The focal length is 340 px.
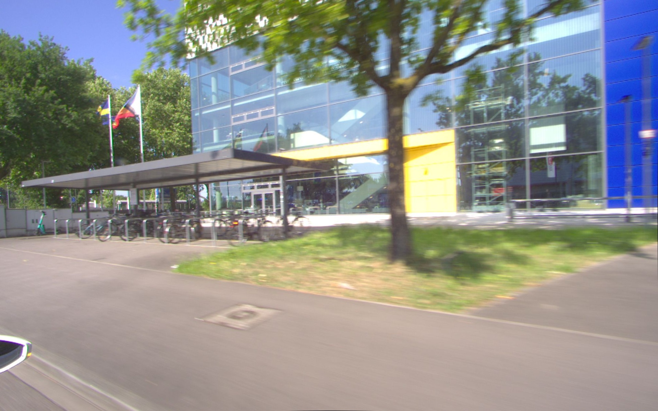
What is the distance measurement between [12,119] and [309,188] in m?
32.7

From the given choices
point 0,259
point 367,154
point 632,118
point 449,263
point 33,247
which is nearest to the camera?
point 449,263

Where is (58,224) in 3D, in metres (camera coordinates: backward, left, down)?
(-17.99, 14.50, 0.64)

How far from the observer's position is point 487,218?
53.9 feet

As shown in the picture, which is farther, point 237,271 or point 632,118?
point 632,118

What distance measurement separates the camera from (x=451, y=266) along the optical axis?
262 inches

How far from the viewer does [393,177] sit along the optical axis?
6.71 meters

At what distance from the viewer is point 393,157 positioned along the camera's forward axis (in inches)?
264

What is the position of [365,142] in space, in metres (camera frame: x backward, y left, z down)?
(-24.16, -2.59, -4.80)

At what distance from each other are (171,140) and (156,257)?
39895 millimetres

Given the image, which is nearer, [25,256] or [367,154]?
[25,256]

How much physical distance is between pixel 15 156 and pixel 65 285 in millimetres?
15781

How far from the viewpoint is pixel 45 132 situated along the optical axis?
16928 millimetres

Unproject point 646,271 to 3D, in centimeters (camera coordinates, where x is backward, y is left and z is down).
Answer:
(-547, -514, 93)

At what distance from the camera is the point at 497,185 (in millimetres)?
20055

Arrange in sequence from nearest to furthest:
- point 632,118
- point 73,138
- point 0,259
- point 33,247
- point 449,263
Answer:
point 449,263, point 0,259, point 33,247, point 632,118, point 73,138

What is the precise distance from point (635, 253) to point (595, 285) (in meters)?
2.89

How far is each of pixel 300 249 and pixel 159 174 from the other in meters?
7.24

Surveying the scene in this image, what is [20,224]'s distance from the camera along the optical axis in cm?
1710

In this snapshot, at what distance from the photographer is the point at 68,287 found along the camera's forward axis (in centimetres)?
602

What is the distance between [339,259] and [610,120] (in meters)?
18.0

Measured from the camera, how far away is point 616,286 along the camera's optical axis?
480 cm
